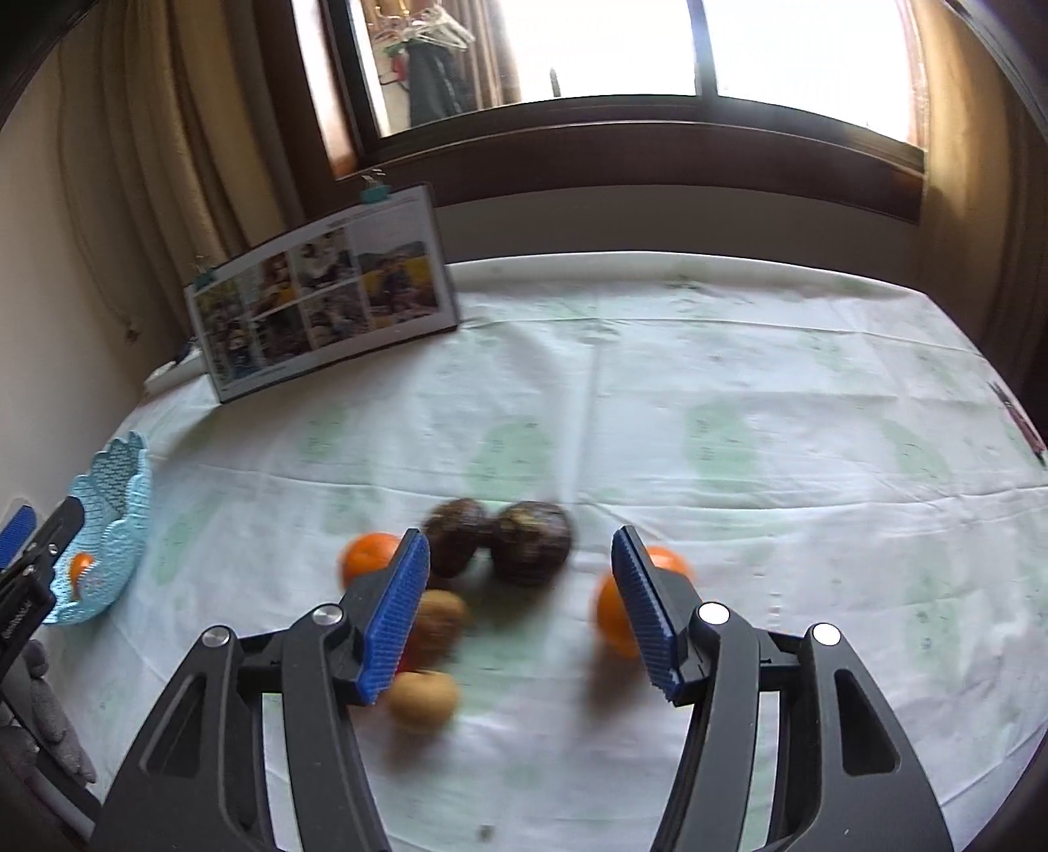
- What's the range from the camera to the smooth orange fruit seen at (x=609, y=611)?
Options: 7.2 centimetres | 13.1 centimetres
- 13.1 centimetres
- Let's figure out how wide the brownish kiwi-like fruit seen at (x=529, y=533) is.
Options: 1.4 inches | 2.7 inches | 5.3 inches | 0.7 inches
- 1.4 inches
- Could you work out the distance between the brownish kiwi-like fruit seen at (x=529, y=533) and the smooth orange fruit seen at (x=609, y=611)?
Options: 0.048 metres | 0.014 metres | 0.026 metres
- 0.048 metres
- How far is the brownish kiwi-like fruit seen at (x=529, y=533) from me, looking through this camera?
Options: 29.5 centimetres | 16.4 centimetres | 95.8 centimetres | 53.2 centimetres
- 16.4 centimetres
